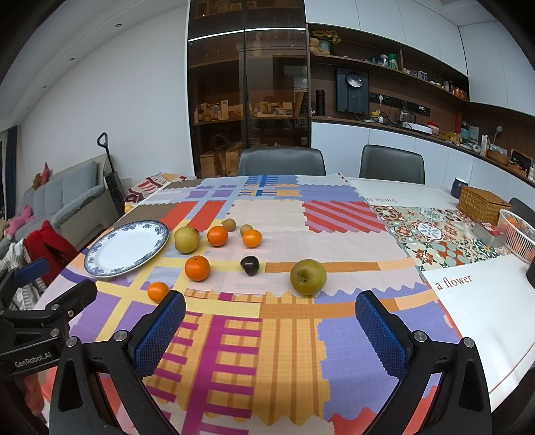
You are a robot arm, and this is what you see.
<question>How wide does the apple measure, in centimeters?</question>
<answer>4.9 centimetres</answer>
